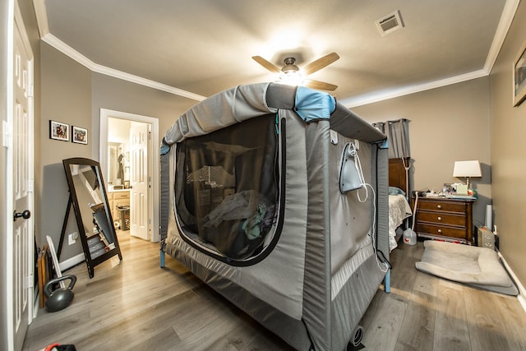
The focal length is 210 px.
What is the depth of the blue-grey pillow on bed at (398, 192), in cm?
364.9
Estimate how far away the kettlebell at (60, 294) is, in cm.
175.2
